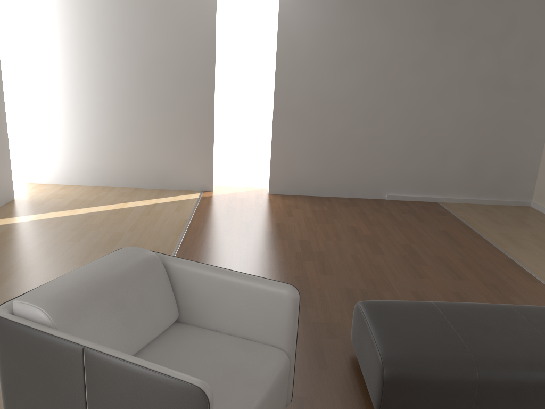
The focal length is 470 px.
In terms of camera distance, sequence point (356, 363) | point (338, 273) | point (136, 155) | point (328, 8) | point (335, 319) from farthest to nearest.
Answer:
point (136, 155), point (328, 8), point (338, 273), point (335, 319), point (356, 363)

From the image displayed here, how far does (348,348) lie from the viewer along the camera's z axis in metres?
2.74

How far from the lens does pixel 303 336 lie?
283cm

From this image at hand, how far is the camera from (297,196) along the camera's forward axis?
5.93m

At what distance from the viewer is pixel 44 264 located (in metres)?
3.60

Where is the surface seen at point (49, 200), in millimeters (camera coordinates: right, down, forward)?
(-2447, -44, 5185)

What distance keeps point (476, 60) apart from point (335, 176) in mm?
2128

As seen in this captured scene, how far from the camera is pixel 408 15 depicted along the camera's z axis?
541 centimetres

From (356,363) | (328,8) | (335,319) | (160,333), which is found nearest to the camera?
(160,333)

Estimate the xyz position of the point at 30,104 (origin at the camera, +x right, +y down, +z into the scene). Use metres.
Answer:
(-2.86, -1.18, 5.57)

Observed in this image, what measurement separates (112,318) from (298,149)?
4.24 m

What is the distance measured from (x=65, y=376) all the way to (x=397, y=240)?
11.6 feet

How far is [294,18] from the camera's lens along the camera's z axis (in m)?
5.39

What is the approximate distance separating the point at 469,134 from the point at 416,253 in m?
2.32

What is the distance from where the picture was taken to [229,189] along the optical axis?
19.9 ft

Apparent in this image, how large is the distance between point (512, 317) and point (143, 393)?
195 centimetres

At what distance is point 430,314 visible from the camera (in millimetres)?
2460

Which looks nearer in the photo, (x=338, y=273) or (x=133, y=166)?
(x=338, y=273)

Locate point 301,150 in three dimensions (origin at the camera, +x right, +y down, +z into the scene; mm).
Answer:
(357, -659, 5815)

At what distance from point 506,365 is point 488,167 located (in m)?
4.36

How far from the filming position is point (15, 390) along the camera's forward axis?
168cm

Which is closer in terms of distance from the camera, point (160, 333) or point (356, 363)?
point (160, 333)

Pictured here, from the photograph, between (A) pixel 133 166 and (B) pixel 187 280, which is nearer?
(B) pixel 187 280
